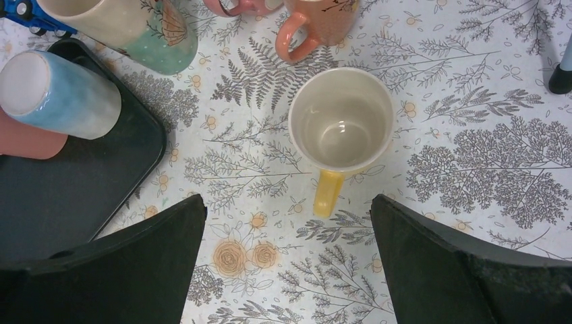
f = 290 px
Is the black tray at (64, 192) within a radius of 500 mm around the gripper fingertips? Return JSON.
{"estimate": true}
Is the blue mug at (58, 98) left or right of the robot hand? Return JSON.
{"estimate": "left"}
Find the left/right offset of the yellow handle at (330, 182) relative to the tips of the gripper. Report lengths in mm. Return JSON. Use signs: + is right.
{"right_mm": 33}
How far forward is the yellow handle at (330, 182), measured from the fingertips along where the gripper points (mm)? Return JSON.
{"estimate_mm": 53}
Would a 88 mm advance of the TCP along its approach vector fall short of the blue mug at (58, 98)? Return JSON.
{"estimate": true}
